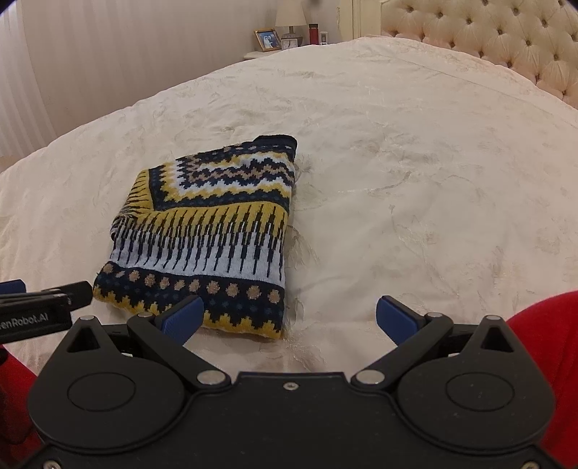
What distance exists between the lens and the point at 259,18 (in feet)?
4.175

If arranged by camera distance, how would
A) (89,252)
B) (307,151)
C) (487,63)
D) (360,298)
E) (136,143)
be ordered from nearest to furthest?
(360,298) < (89,252) < (307,151) < (136,143) < (487,63)

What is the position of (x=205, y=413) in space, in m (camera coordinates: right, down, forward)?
(-0.018, 0.036, 0.045)

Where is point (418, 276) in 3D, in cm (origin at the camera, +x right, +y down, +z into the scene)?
(11.7, 3.5, 23.5)

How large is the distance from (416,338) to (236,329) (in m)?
0.159

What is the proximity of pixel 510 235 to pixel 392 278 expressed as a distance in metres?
0.191

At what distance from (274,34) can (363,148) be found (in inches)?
59.27

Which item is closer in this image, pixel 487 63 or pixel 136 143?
pixel 136 143

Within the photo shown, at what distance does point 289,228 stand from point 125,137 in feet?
1.502

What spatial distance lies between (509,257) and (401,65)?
83.4 centimetres

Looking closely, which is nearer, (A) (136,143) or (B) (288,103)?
(A) (136,143)

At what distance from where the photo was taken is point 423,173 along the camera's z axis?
0.347 m

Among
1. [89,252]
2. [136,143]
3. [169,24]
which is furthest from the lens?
[169,24]

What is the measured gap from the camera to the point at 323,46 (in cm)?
93.0

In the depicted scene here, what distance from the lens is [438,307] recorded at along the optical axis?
0.209 meters

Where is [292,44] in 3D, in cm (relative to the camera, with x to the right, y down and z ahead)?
(-1.3, -116.5, 130.3)

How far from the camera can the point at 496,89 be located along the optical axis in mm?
623

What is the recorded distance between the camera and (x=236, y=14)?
116.6 centimetres

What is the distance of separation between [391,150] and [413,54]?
0.761m

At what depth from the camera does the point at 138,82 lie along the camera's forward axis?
1.035m

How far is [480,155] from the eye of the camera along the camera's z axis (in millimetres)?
383

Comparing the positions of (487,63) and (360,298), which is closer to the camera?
(360,298)

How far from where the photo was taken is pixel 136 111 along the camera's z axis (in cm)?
56.3
